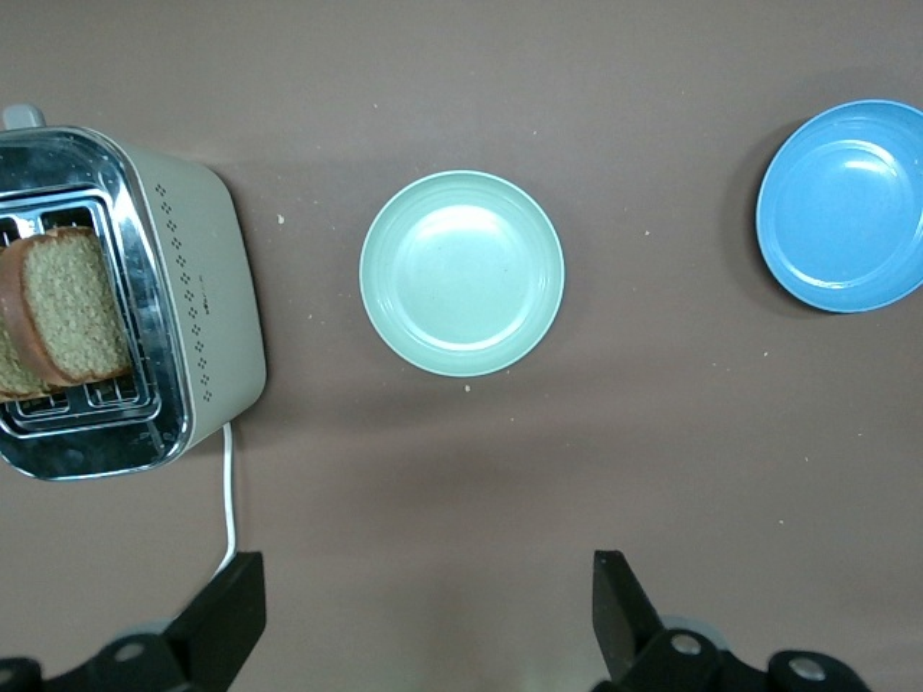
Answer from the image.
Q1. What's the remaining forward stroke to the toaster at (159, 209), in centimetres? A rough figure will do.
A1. 25 centimetres

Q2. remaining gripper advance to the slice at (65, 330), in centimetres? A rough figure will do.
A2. 21 centimetres

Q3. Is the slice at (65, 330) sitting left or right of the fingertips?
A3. left

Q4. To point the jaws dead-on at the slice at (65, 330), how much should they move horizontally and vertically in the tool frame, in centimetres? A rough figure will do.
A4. 26 centimetres to the left / 6 centimetres up

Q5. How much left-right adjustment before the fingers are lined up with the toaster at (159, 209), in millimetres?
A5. 214 millimetres to the left

